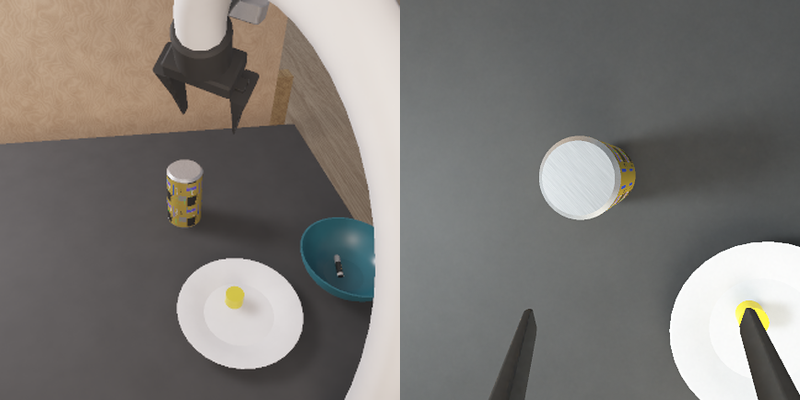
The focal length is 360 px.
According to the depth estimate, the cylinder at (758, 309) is thirty-five centimetres from the camera.
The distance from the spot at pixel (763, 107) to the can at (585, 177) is twenty-one centimetres.
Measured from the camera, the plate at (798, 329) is thirty-seven centimetres away.
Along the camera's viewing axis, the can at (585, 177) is twenty-eight centimetres out.
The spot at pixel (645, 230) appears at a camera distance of forty centimetres.
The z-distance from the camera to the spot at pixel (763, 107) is thirty-six centimetres.
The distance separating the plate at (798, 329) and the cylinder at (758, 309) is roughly six centimetres.
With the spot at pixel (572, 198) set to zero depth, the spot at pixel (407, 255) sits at seventeen centimetres.
